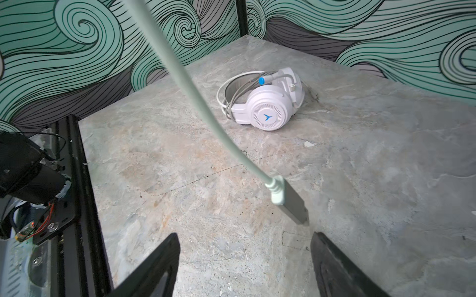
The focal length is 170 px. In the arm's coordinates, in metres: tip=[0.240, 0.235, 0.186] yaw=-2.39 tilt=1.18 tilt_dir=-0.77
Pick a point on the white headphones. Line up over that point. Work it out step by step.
White headphones: at (275, 100)
Going straight down, the gripper lands at: (257, 275)
Offset right in the picture ≈ 0.052 m
Offset up in the picture ≈ 0.247 m
Picture right, in the arm's axes = (cos(yaw), sin(yaw)) = (cos(-2.39), sin(-2.39)) = (-0.731, -0.683)
Picture up, in the arm's axes = (-sin(yaw), cos(yaw)) = (0.683, -0.731)
Move = offset right × picture right + offset up × picture up = 0.052 × (-0.731, -0.683) + 0.247 × (0.683, -0.731) = (0.131, -0.216) m
New position = tip + move = (0.240, 0.235) + (0.131, -0.216) = (0.371, 0.019) m
Length of the move = √(0.131² + (-0.216)²) = 0.253 m
Lined up before the move (within 0.02 m)? 0.253 ≥ 0.02, so no
